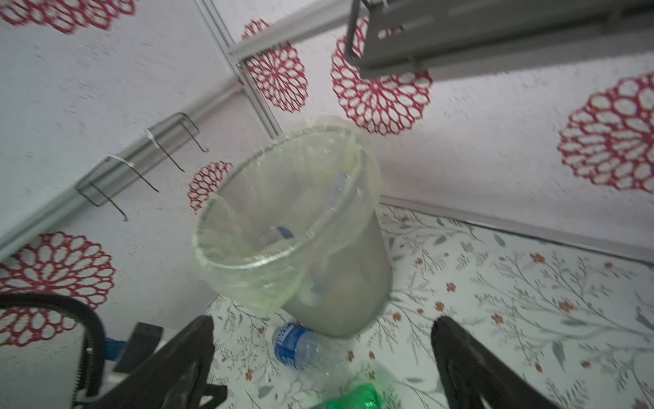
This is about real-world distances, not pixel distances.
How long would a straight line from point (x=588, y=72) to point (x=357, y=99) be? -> 33.9 centimetres.
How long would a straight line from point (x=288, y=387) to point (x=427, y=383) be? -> 23.7 centimetres.
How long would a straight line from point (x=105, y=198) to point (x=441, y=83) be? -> 67.6 centimetres.
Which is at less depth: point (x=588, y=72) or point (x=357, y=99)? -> Point (x=588, y=72).
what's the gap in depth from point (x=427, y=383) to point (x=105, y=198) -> 12.7 centimetres.
